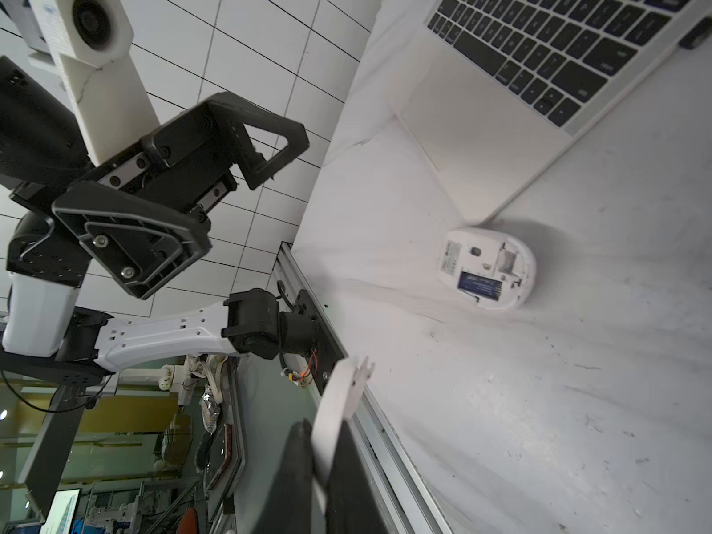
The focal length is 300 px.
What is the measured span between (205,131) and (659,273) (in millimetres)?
295

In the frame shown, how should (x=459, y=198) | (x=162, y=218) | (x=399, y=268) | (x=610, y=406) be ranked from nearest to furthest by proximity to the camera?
(x=162, y=218), (x=610, y=406), (x=459, y=198), (x=399, y=268)

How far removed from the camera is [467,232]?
0.280 meters

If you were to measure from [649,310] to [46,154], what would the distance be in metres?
0.419

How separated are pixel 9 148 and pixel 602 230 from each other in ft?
1.387

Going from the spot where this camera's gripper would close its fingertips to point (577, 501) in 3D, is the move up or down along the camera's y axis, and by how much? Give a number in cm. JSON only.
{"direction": "down", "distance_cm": 8.7}

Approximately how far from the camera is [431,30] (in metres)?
0.421

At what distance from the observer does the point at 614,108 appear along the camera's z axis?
23.8 centimetres

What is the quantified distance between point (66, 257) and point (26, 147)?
133 mm

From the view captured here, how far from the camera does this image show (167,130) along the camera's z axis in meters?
0.171

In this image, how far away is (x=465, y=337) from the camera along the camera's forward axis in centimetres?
29.2

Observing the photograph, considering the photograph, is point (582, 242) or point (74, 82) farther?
point (582, 242)

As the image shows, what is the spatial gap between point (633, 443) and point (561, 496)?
5.5 centimetres

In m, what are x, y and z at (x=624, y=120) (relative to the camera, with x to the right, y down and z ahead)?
(0.184, -0.094, 0.231)

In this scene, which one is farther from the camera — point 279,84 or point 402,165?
point 279,84

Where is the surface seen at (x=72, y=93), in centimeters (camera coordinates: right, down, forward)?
(-15.3, -8.7, 14.3)

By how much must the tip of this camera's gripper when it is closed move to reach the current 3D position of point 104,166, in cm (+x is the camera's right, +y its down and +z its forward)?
(-13.2, -10.4, 5.9)

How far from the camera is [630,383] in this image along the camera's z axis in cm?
20.0

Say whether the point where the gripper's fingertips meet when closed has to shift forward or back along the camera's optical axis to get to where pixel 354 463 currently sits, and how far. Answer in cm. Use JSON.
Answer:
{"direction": "back", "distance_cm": 2.1}

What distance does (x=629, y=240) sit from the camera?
214 mm

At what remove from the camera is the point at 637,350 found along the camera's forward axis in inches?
7.89

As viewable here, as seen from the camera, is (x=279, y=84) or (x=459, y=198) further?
(x=279, y=84)

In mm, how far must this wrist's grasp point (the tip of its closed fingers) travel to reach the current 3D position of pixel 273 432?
567

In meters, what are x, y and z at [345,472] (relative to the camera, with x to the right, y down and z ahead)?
(-0.003, 0.046, 0.071)

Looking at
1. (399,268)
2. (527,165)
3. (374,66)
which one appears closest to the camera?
(527,165)

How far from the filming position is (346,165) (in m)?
0.562

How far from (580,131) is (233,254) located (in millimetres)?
675
